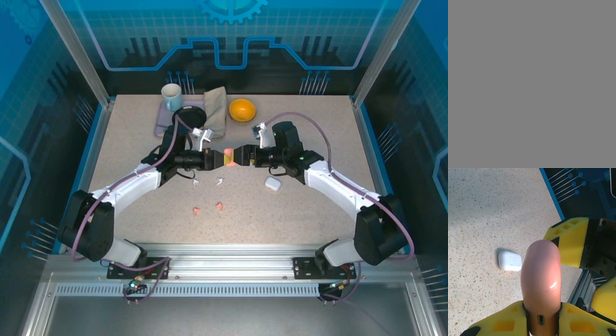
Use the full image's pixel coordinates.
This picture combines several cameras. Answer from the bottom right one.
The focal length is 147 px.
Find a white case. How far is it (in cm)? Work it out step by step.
Location: (510, 260)
Endpoints: (509, 271), (510, 251)
Apparent span = √((510 - 509)² + (271 - 251)²) = 20 px
Actual span ≈ 4.3 cm
Distance from the camera = focal length · actual span / apparent span = 147 · 4.3 / 20 = 31.6 cm
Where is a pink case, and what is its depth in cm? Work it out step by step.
Location: (540, 277)
Endpoints: (521, 290), (561, 290)
Apparent span = 561 - 521 = 40 px
Actual span ≈ 2.0 cm
Distance from the camera = focal length · actual span / apparent span = 147 · 2.0 / 40 = 7.3 cm
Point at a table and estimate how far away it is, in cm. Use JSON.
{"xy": [459, 213], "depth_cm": 27.0}
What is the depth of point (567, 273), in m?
0.56
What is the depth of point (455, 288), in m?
0.23
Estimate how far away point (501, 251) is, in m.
0.31
